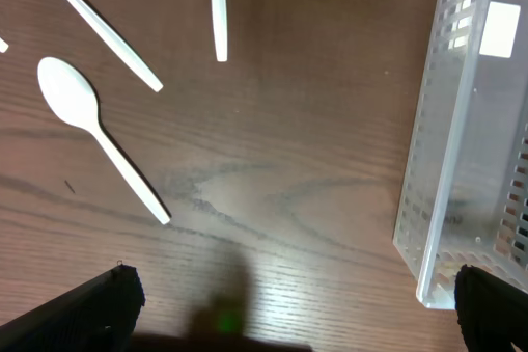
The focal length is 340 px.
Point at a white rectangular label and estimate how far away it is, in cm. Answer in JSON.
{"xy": [501, 30], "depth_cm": 30.2}
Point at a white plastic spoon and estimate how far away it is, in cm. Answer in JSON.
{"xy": [100, 138], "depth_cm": 28.8}
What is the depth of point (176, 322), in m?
0.33
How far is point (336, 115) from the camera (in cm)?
30.6
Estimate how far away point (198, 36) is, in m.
0.28
